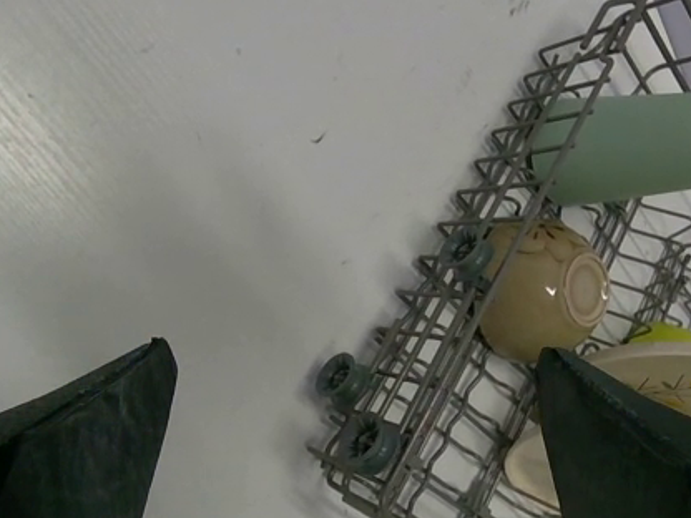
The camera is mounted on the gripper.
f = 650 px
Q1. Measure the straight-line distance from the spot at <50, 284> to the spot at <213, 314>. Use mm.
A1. 86 mm

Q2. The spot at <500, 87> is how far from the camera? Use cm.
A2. 49.7 cm

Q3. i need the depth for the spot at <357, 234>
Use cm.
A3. 42.6 cm

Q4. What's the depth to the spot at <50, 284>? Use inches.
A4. 12.8 in

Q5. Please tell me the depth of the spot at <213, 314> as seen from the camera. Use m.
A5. 0.372 m

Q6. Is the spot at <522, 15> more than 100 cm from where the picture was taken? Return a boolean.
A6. false

